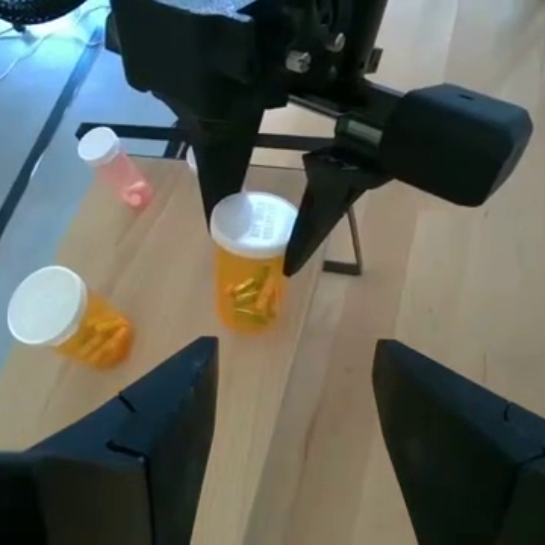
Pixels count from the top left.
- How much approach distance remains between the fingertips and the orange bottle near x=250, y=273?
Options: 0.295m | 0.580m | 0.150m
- 0.150m
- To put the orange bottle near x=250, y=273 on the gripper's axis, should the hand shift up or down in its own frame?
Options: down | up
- down
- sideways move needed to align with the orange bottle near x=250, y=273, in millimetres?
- 13mm left.
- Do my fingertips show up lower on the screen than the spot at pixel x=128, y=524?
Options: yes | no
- no
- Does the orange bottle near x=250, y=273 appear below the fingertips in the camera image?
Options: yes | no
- no
